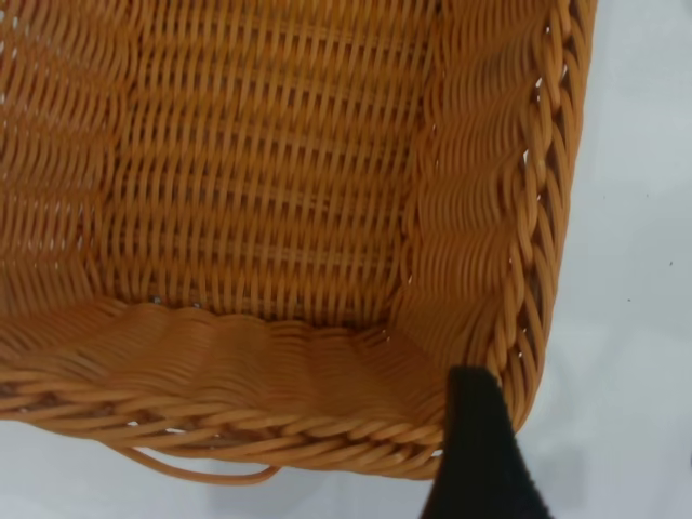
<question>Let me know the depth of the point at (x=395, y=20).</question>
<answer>About 283 millimetres</answer>
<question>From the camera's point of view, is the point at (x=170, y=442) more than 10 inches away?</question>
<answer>No</answer>
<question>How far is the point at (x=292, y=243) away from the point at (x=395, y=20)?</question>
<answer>About 105 millimetres</answer>
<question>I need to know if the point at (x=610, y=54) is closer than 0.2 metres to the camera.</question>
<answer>No</answer>
